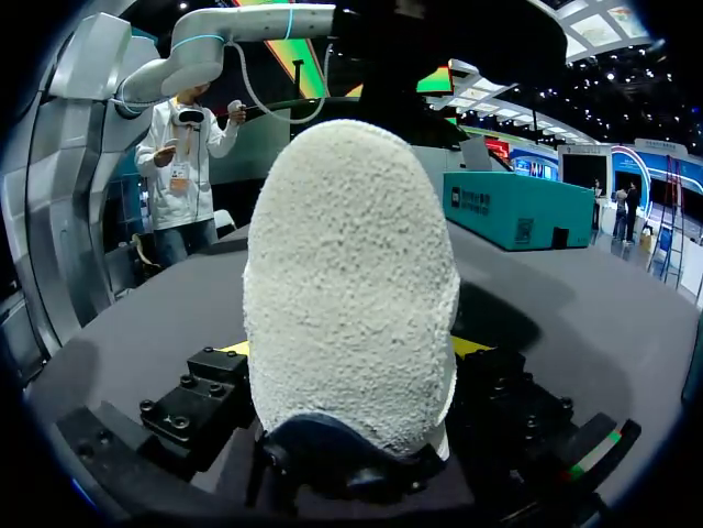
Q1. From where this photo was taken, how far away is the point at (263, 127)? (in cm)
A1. 225.5

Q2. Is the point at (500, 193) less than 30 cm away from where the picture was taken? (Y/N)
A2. N.

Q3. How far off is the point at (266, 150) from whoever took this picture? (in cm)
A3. 234.4

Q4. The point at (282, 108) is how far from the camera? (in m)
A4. 2.207

